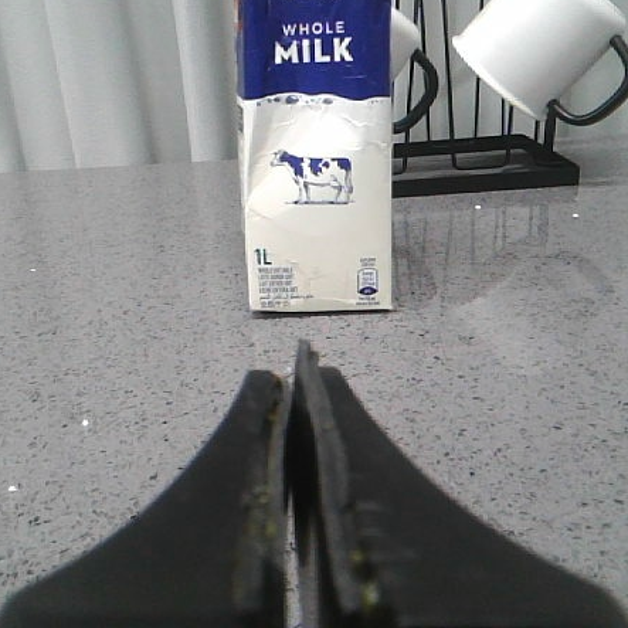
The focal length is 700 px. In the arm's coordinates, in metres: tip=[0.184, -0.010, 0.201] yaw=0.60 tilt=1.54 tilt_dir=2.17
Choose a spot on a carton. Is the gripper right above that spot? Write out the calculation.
Carton: at (311, 4)
Going straight down, the gripper lands: below the image
Gap right in the image ≈ 0.017 m
Gap up in the image ≈ 0.233 m
Image right, in the arm's axes = (cos(yaw), sin(yaw)) = (cos(0.60), sin(0.60)) = (0.825, 0.565)
Image up, in the arm's axes = (-sin(yaw), cos(yaw)) = (-0.565, 0.825)
Move = gap right * image right + gap up * image up = 0.017 * (0.825, 0.565) + 0.233 * (-0.565, 0.825) = (-0.118, 0.202) m
Goal = tip + move = (0.184, -0.010) + (-0.118, 0.202) = (0.066, 0.192) m
Distance to move = sqrt((-0.118)^2 + 0.202^2) = 0.234 m
Lined up (within 0.02 m)? 0.234 >= 0.02, so no
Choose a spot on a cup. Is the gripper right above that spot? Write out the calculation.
Cup: at (547, 26)
Going straight down, the gripper lands: below the image
Gap right in the image ≈ 0.185 m
Gap up in the image ≈ 0.408 m
Image right, in the arm's axes = (cos(yaw), sin(yaw)) = (cos(0.60), sin(0.60)) = (0.825, 0.565)
Image up, in the arm's axes = (-sin(yaw), cos(yaw)) = (-0.565, 0.825)
Move = gap right * image right + gap up * image up = 0.185 * (0.825, 0.565) + 0.408 * (-0.565, 0.825) = (-0.078, 0.441) m
Goal = tip + move = (0.184, -0.010) + (-0.078, 0.441) = (0.106, 0.431) m
Distance to move = sqrt((-0.078)^2 + 0.441^2) = 0.448 m
Lined up (within 0.02 m)? 0.448 >= 0.02, so no
